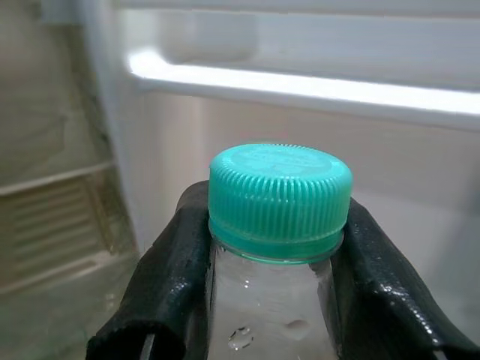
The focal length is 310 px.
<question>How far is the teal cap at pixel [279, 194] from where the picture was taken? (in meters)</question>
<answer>About 0.057 meters</answer>
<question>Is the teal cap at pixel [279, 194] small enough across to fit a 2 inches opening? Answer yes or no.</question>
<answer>Yes</answer>
